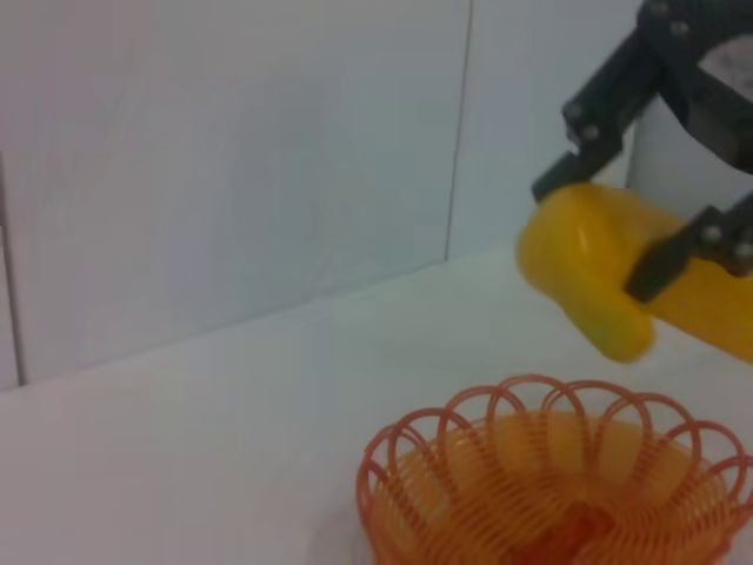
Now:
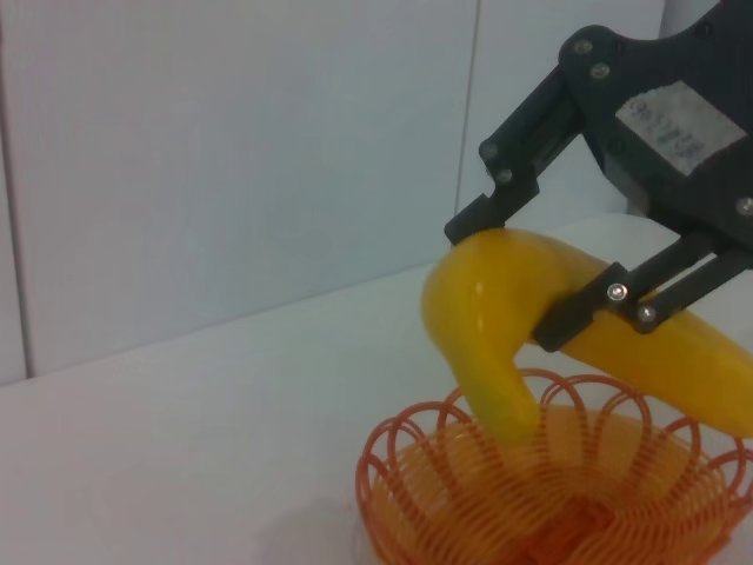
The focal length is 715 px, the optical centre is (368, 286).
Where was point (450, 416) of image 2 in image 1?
[450, 422]
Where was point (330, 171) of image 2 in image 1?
[328, 176]
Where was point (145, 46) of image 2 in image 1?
[144, 51]
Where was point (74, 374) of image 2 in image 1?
[72, 380]
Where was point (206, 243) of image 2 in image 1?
[204, 248]
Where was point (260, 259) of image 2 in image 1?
[259, 264]
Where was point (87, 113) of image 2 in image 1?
[86, 118]
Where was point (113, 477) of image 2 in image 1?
[111, 484]
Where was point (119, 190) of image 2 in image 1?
[117, 195]
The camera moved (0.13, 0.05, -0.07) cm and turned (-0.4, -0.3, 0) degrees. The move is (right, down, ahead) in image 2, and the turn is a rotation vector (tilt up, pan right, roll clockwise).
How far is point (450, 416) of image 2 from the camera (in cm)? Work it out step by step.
Match in image 1: (450, 422)
Lens distortion: small
With the camera's turn undone = (450, 422) rotated by (0.4, 0.3, 0) degrees = (454, 417)
Shift in x = 454 - 450 = 4 px, too small to triangulate
Estimated depth ≈ 31.6 cm
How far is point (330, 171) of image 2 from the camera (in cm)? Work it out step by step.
Match in image 1: (328, 176)
Lens distortion: small
With the camera's turn undone = (328, 176) rotated by (0.4, 0.3, 0) degrees = (332, 171)
Shift in x = 332 - 330 = 2 px, too small to triangulate
Estimated depth ≈ 52.8 cm
